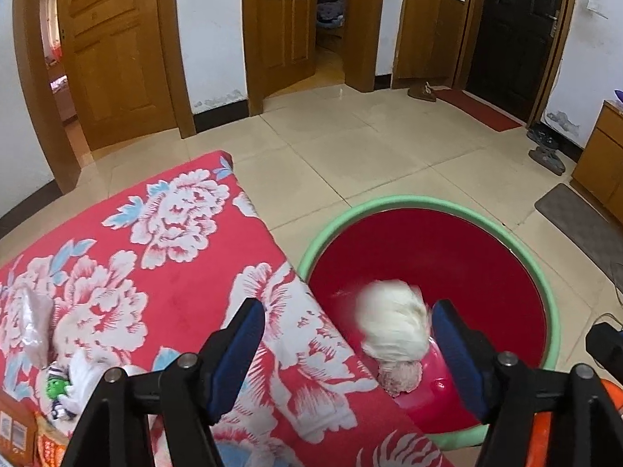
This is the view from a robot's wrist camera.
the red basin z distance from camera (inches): 13.0
